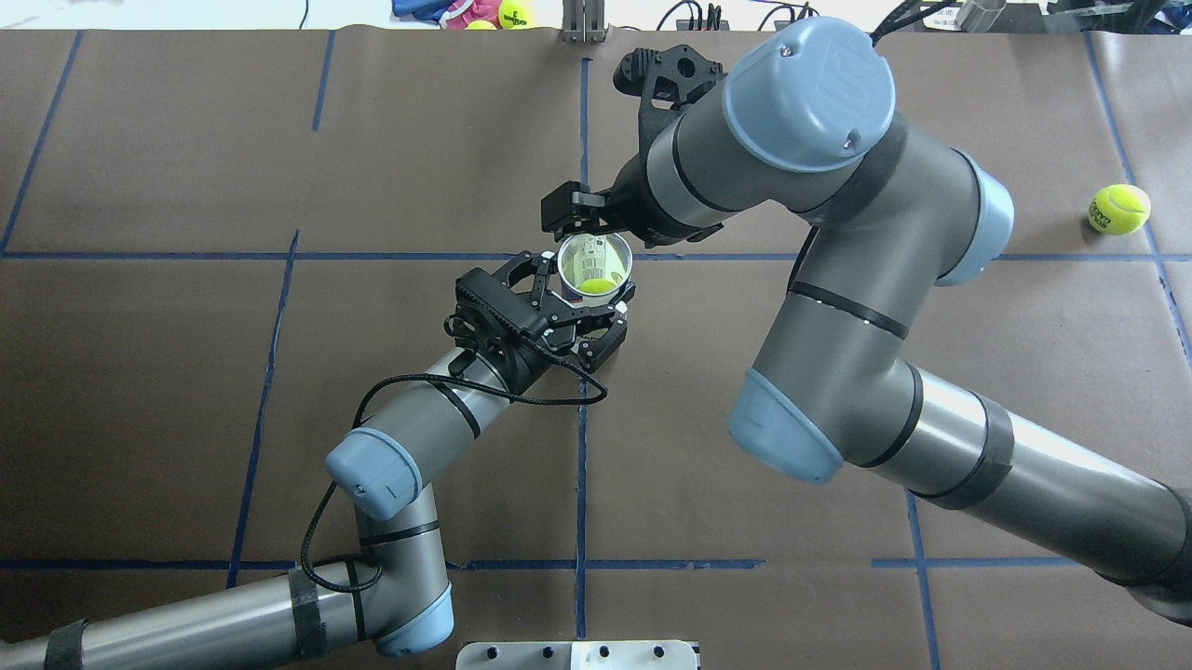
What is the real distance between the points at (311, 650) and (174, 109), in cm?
83.6
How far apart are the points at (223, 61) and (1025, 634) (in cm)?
134.3
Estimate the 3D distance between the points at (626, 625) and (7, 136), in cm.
111.2
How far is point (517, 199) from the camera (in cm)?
92.9
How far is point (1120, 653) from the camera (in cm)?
73.1
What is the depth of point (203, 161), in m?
0.941
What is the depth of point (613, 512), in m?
0.778
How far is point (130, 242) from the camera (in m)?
0.896
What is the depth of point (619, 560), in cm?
75.9
